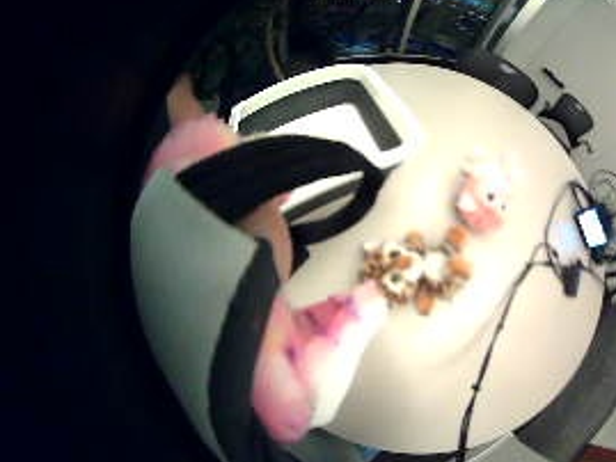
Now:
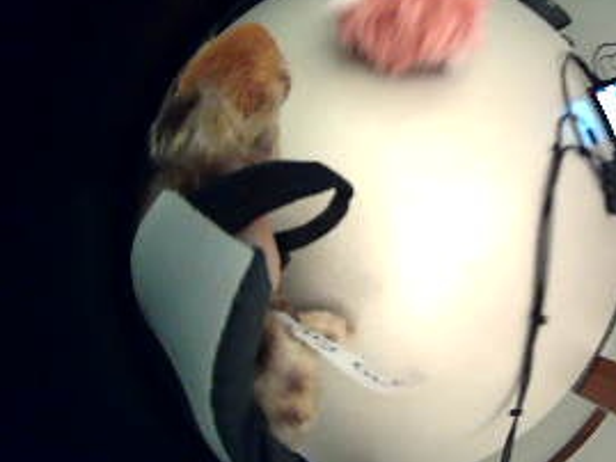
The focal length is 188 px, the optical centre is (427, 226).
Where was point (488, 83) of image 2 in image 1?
[503, 229]
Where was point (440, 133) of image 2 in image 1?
[480, 255]
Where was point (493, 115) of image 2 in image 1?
[501, 246]
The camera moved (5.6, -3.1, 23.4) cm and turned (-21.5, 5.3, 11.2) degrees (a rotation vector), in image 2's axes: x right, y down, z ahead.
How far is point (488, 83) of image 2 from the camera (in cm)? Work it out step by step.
Same point in image 1: (503, 229)
Lens distortion: too large to triangulate
Estimated depth ≈ 13.4 cm
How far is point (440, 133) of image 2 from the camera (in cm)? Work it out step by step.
Same point in image 1: (480, 255)
Lens distortion: too large to triangulate
Estimated depth ≈ 11.6 cm
